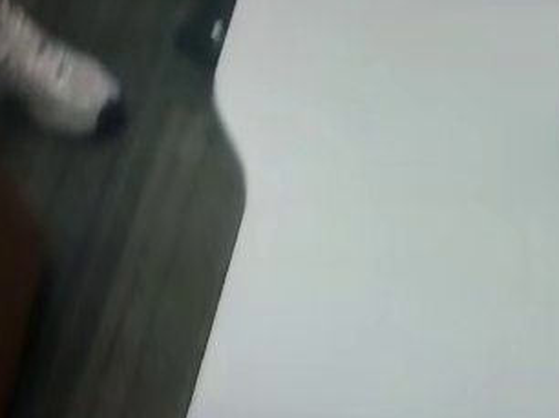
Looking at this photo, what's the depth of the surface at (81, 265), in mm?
Approximately 1252 mm.

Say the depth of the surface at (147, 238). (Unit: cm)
Maybe 126 cm.

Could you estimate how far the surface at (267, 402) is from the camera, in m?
0.31 m.

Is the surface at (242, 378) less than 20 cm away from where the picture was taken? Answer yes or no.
no

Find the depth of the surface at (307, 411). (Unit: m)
Looks like 0.31 m.

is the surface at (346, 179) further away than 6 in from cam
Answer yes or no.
yes

